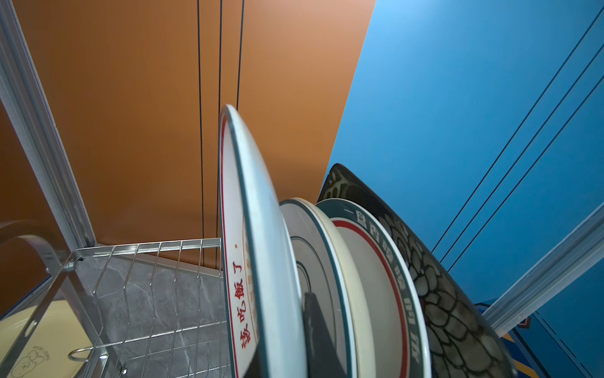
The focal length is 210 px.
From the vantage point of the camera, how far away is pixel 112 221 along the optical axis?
1.923 feet

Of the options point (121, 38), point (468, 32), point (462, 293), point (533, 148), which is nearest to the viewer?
point (462, 293)

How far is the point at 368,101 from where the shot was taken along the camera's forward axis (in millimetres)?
389

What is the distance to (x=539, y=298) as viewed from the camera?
1.728 ft

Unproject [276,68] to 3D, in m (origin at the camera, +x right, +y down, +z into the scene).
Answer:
(-0.033, -0.190, 0.376)

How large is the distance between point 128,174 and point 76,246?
294mm

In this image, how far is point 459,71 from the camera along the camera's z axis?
35.6 cm

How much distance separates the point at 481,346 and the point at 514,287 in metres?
0.71

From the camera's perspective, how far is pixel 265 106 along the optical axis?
0.41 metres

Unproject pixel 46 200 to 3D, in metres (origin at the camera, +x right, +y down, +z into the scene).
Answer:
(-0.594, 0.040, 0.506)

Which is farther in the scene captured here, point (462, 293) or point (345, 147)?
point (345, 147)

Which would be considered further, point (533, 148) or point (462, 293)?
point (533, 148)

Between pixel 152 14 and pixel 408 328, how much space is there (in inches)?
20.26

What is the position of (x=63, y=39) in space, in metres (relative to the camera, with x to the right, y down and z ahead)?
(-0.416, -0.242, 0.381)

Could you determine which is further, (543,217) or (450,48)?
(543,217)

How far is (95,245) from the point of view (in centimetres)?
62.4

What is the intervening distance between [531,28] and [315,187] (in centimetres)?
42.1

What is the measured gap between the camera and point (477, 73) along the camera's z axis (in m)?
0.35

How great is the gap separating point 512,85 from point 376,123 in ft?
0.74

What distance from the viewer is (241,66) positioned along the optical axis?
0.38 m

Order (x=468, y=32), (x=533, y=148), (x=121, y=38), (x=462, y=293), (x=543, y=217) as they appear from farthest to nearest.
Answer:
(x=543, y=217) > (x=533, y=148) > (x=121, y=38) > (x=468, y=32) > (x=462, y=293)

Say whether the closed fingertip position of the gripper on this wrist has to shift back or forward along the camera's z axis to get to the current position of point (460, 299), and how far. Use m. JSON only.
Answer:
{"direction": "forward", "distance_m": 0.019}

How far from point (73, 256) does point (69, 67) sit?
384mm

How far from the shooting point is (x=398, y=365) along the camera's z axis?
0.14 meters

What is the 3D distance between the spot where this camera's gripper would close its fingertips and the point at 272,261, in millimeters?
37

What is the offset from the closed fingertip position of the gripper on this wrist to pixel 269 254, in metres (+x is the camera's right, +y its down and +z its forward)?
(-0.007, -0.028, -0.025)

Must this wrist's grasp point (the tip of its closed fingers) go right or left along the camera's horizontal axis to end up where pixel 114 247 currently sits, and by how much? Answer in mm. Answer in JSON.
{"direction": "left", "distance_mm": 209}
